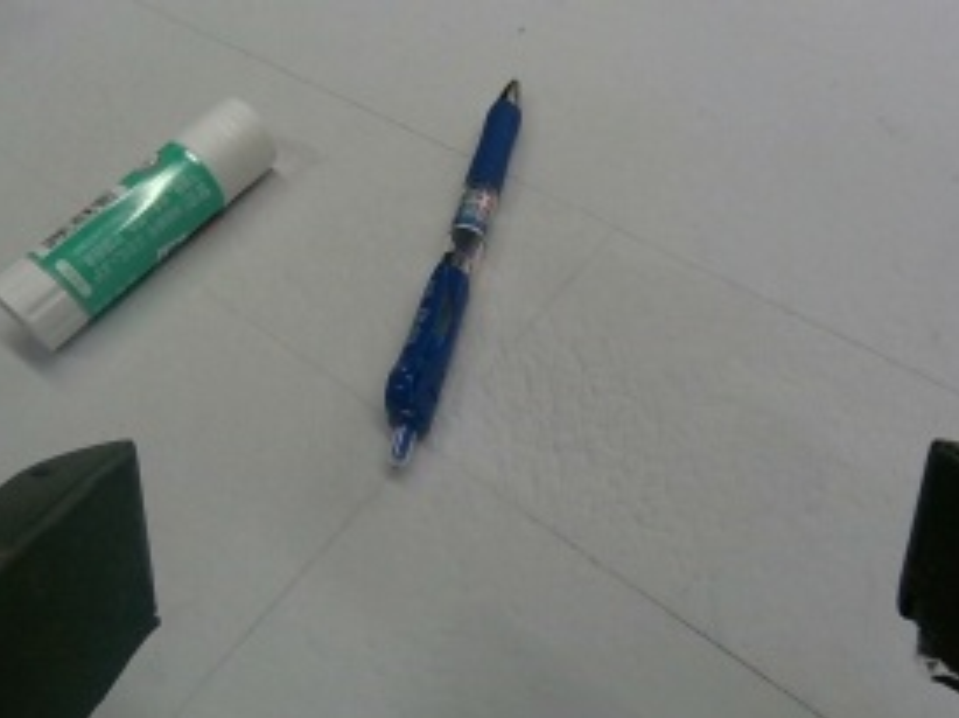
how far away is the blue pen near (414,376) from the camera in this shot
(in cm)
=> About 19.8 cm
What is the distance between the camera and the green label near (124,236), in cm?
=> About 22.4 cm
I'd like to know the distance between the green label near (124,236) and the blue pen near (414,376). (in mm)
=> About 101 mm
